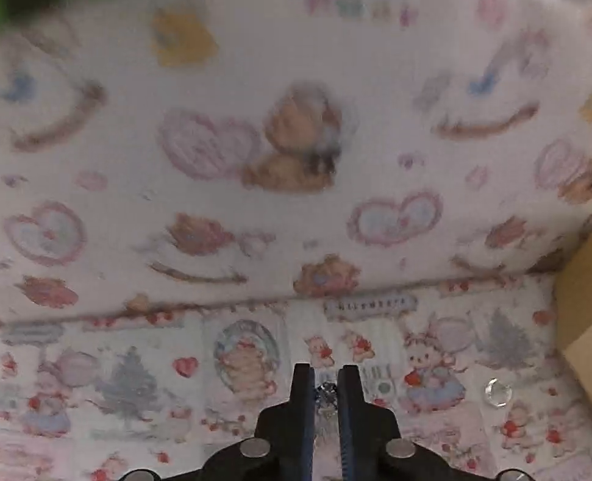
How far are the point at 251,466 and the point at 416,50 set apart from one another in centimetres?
10.7

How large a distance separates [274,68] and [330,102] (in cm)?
1.9

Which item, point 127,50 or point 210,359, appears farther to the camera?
point 210,359

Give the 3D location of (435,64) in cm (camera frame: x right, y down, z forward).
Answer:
(3.7, -4.9, 9.0)

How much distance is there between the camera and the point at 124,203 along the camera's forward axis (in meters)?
0.115

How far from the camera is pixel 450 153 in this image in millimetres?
115

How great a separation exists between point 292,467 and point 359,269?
0.329 ft

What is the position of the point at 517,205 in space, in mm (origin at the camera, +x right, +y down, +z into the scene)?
(93, -17, 138)

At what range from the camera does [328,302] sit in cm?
16.9

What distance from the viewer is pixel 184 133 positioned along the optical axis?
9.9 cm

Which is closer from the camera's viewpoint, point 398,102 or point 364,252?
point 398,102

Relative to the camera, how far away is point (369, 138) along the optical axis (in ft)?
0.353

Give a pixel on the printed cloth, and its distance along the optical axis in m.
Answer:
(79, 420), 0.130 m

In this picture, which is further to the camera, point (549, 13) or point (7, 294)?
point (7, 294)

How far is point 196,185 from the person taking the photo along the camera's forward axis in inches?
4.48

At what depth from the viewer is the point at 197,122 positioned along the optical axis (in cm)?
9.7

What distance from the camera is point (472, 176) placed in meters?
0.123

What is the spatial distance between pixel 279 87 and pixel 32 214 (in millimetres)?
95
